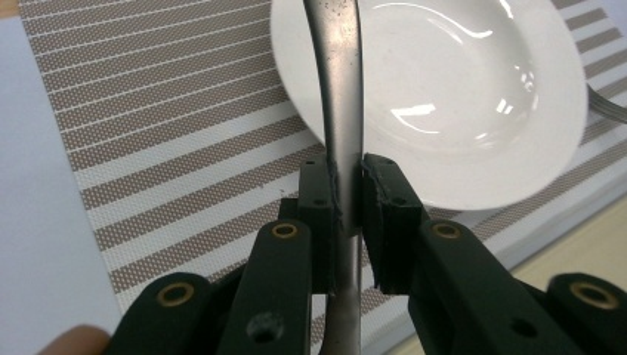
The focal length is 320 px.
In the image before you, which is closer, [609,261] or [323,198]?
[323,198]

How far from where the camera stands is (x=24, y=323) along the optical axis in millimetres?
151

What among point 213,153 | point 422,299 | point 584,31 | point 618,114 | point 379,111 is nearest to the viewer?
point 422,299

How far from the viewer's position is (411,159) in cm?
18.8

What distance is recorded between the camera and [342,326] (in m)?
0.099

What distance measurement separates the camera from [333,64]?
3.83 inches

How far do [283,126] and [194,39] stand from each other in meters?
0.083

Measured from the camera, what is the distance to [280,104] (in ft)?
0.682

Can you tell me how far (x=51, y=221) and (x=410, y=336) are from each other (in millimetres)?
202

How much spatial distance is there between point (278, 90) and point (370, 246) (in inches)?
5.78

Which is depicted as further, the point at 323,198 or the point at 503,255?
the point at 503,255

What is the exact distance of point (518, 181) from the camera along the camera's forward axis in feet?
0.611

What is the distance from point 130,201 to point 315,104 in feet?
0.373

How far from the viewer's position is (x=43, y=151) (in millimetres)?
173

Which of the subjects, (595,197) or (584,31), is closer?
(595,197)

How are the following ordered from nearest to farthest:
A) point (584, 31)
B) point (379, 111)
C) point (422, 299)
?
point (422, 299)
point (379, 111)
point (584, 31)

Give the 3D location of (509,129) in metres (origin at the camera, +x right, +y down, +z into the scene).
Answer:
(0.130, -0.032, 0.212)

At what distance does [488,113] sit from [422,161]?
0.079 meters

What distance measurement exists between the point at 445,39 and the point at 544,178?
124mm

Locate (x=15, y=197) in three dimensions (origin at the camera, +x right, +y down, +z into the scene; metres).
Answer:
(-0.154, 0.010, 0.165)

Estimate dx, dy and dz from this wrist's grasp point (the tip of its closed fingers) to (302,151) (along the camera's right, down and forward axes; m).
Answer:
(-0.017, -0.018, 0.090)

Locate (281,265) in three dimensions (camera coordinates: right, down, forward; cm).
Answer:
(-0.6, 1.7, 6.3)

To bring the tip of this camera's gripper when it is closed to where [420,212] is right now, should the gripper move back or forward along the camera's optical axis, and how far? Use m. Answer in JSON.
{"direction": "back", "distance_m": 0.034}

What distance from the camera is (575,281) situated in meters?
0.060

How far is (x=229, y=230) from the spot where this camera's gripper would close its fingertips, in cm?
9.3

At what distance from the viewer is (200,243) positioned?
0.175m

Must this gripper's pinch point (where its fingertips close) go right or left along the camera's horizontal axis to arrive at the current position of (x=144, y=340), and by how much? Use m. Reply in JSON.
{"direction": "left", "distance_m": 0.036}
